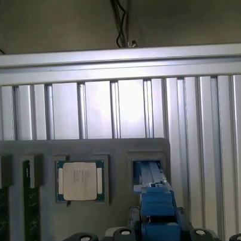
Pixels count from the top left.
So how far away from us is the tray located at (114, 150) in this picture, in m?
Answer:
around 0.272 meters
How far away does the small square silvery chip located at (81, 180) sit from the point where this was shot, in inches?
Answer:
around 10.2 inches
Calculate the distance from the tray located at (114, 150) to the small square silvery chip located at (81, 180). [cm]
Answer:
around 4.9 centimeters
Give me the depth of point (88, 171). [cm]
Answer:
around 26.0 centimeters
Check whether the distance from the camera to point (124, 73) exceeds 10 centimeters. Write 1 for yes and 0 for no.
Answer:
1
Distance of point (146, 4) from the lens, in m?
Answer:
around 1.124 meters
